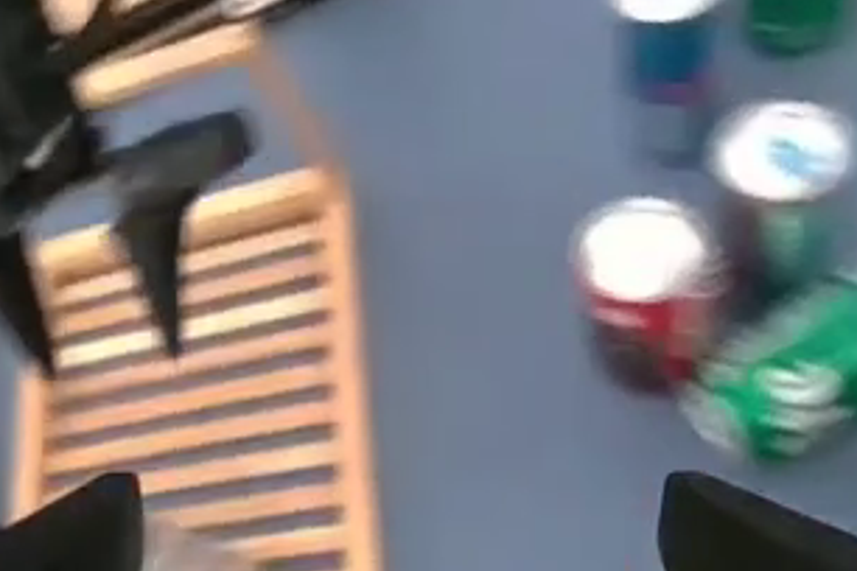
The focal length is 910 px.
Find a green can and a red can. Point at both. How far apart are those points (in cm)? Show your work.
Green can: pixel (849, 345), depth ≈ 43.0 cm
Red can: pixel (642, 244), depth ≈ 41.8 cm
Difference across the image ≈ 11.4 cm
Depth difference = 43.0 - 41.8 = 1.2 cm
Straight-line distance = √(difference across the image² + depth difference²) = √(11.4² + 1.2²) = 11.5 cm
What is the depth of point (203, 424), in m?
0.611
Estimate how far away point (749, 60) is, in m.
0.571
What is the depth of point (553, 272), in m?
0.566
